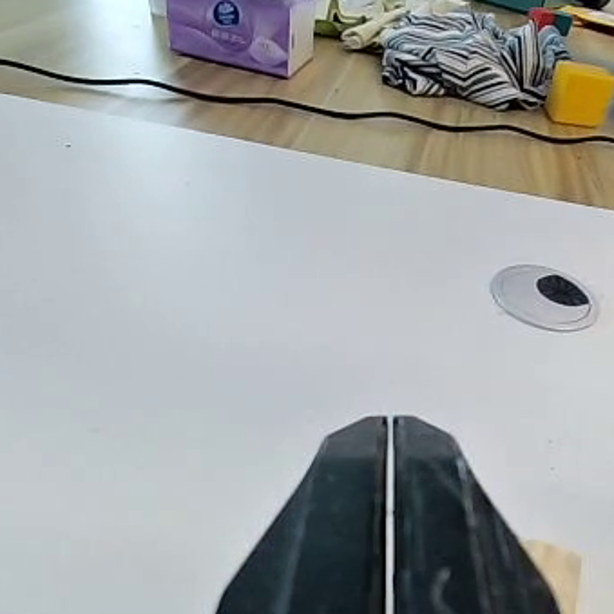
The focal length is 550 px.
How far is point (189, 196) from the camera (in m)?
0.336
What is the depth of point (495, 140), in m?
0.513
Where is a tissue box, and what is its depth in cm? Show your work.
Position in the image: (229, 19)
Edge pixels: (167, 3), (311, 37)
Size in the image = sqrt((311 - 167)^2 + (37 - 3)^2) = 148 px
True size ≈ 14.4 cm
Depth = focal length * true size / size in the image = 550 * 14.4 / 148 = 53.5 cm
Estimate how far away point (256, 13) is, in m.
0.535
